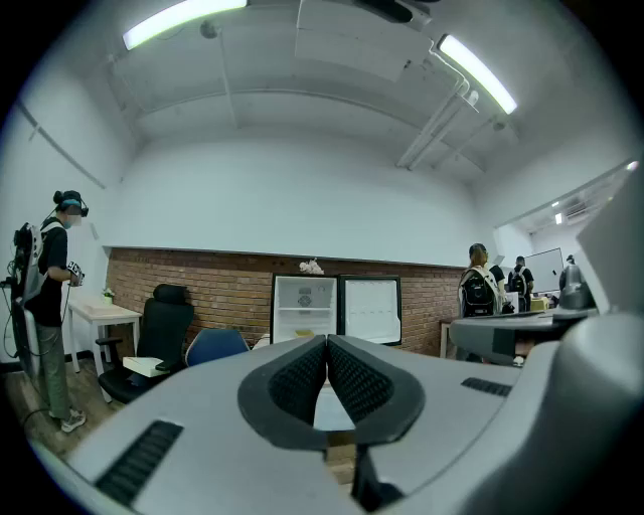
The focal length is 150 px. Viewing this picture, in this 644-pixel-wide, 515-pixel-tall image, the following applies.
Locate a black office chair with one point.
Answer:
[162, 331]

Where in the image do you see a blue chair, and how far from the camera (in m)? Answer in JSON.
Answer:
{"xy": [213, 348], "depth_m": 0.847}

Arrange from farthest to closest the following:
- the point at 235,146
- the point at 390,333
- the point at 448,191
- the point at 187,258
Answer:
the point at 448,191 → the point at 235,146 → the point at 187,258 → the point at 390,333

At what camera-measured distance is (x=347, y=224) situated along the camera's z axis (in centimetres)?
146.1

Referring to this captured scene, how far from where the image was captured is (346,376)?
3.07 inches

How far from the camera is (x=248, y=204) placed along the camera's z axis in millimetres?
1316

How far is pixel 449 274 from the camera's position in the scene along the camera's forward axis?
70.30 inches

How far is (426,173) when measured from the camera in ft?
6.315

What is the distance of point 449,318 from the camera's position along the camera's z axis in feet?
5.293

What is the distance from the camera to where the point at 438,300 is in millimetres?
1665

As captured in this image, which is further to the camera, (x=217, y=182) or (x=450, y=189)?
(x=450, y=189)

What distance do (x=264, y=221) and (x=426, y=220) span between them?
1.893 metres

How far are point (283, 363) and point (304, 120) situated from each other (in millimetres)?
2412

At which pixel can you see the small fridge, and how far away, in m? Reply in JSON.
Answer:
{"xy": [303, 307], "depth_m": 1.121}

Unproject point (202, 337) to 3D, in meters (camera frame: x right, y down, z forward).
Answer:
(-0.866, 0.566, 0.847)

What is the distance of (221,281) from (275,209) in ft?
2.757

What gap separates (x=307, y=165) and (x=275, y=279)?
1327 mm

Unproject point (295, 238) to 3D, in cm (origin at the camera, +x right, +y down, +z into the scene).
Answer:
(-25.2, -17.8, 133.5)

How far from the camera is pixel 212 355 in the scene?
817 mm

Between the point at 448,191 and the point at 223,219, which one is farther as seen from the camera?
the point at 448,191
